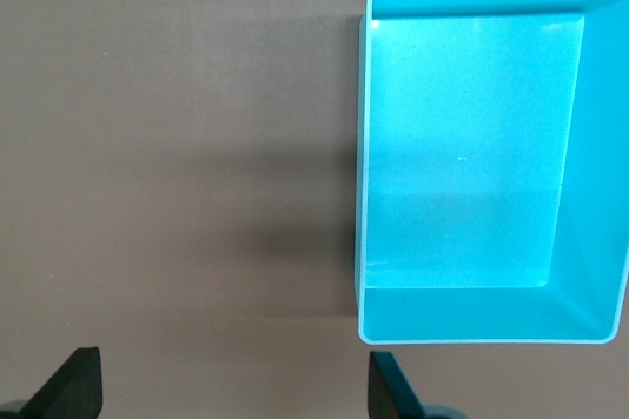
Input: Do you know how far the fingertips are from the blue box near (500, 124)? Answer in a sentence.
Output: The separation between the fingertips and the blue box near (500, 124) measures 0.43 meters.
